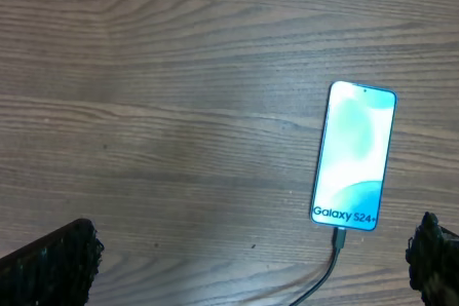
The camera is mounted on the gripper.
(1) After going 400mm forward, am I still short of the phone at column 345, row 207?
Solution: No
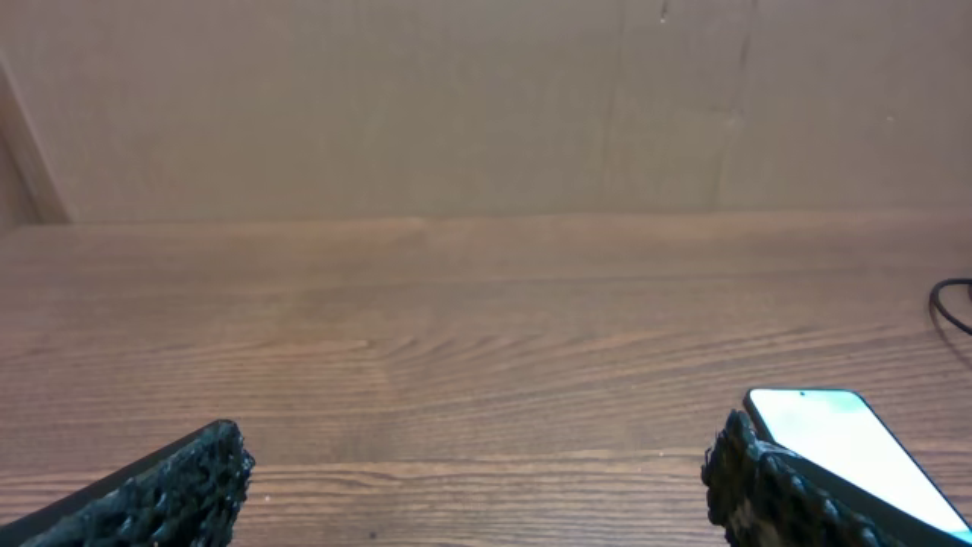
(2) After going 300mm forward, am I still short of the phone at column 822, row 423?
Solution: No
